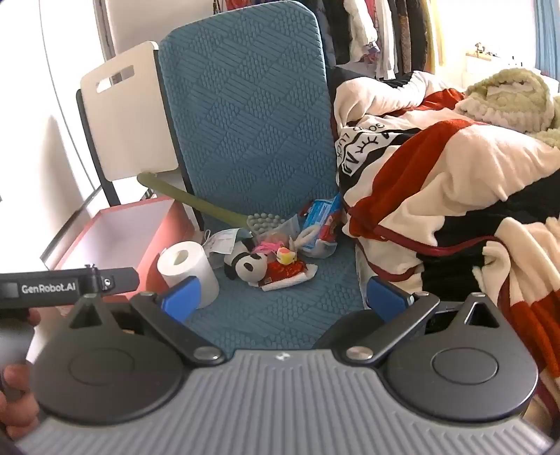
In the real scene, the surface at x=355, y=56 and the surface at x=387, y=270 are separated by 140.2 cm, point to point.
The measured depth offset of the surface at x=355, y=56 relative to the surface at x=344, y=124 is 75.0 cm.
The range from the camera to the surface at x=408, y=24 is 108.6 cm.
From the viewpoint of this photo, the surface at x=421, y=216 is 27.5 cm away.
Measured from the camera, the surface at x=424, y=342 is 5.6 cm away.
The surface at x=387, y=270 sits 31.6 cm from the camera.
